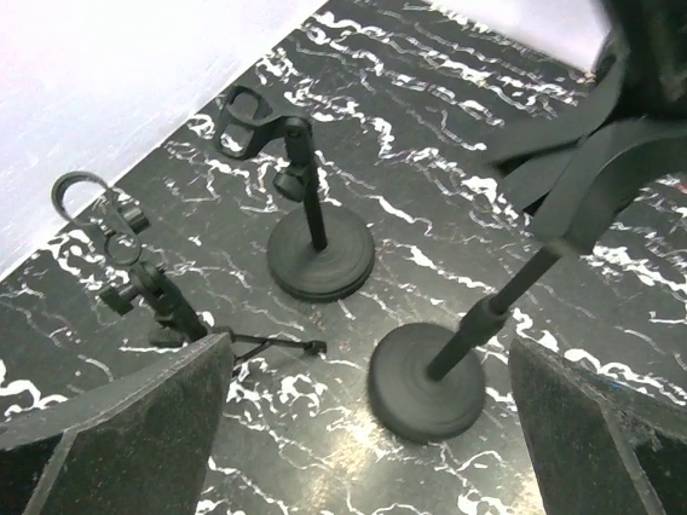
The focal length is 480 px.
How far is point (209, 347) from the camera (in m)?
0.132
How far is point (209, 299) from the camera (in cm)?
48.8
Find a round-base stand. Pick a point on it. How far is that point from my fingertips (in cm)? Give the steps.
Where the fingertips would meet: pixel (369, 347), depth ≈ 14.9 cm
Round-base stand: pixel (423, 411), depth ≈ 42.2 cm
Ahead = object depth − fingertip depth = 42.2 − 14.9 = 27.3 cm
Right of the fingertips ≈ 4.5 cm
Down from the fingertips ≈ 9.1 cm
Straight-line distance = √(ahead² + right² + down²) = √(27.3² + 4.5² + 9.1²) = 29.1 cm
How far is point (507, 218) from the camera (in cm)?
54.0
